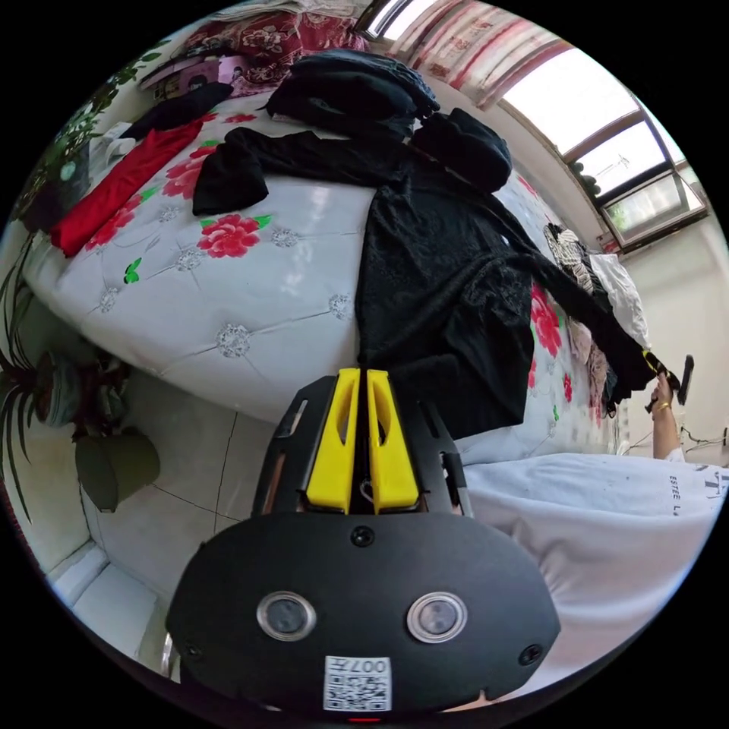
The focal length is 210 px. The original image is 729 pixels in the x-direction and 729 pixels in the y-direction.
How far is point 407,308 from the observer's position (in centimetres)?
29.5

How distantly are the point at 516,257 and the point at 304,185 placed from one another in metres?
0.547

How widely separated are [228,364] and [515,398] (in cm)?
44.8

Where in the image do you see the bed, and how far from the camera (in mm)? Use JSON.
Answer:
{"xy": [250, 304], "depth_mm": 216}

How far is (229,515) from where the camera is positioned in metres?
0.841

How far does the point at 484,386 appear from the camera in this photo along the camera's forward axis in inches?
12.29

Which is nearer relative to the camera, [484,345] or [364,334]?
[364,334]

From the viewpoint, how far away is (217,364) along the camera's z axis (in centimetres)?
19.8

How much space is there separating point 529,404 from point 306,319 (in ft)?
1.485

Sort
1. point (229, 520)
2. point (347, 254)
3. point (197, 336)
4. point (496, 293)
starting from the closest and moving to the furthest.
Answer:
point (197, 336) → point (347, 254) → point (496, 293) → point (229, 520)

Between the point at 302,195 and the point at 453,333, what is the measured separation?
33.3 cm

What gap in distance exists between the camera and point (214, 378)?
20.1cm

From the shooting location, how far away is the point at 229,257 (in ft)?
0.708

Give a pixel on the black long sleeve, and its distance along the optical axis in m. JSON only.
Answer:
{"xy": [440, 288], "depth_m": 0.328}

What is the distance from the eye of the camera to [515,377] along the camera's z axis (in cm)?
33.8

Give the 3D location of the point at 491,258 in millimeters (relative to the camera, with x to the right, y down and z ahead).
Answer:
(291, -262, 408)

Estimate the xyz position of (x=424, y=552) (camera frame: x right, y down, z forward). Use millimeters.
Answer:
(15, 48, 43)

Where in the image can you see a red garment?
(114,194)

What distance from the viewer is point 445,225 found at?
375mm

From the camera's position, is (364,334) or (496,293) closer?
(364,334)
